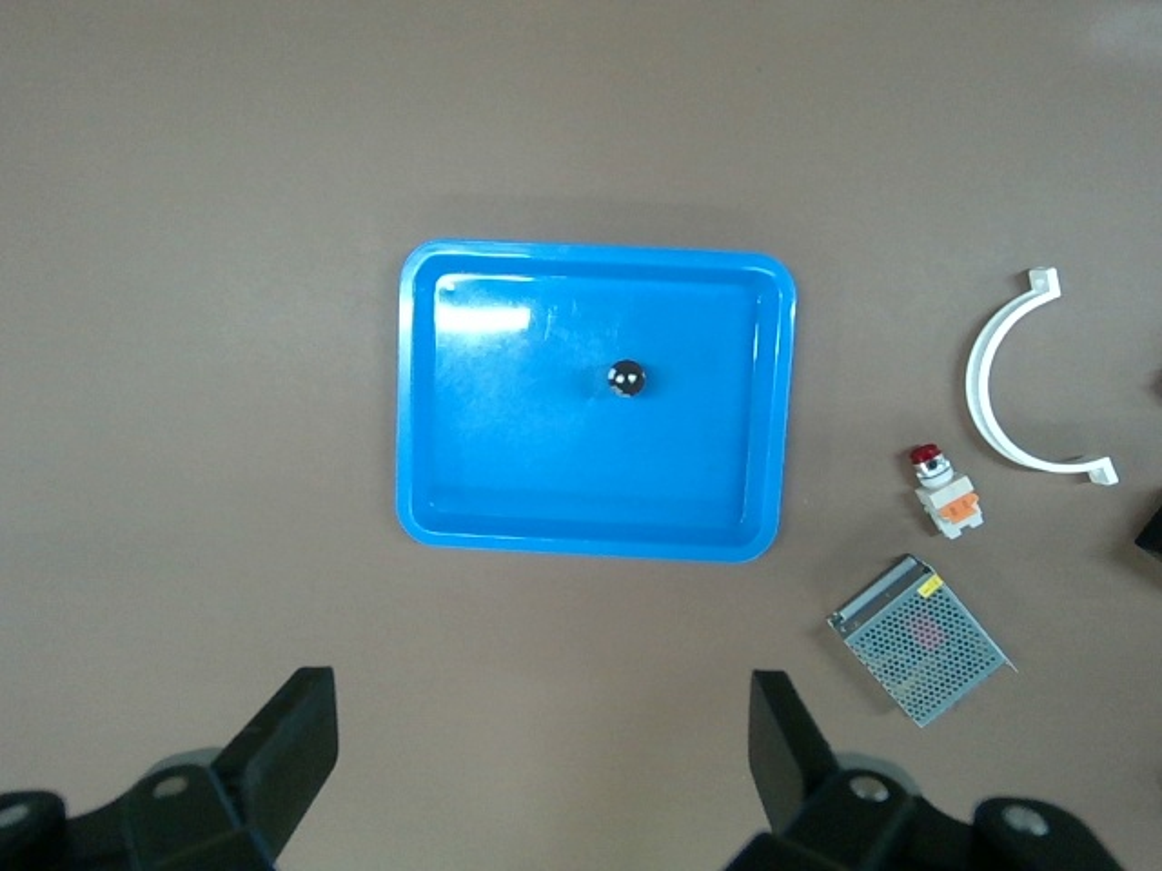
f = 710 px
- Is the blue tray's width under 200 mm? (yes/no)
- No
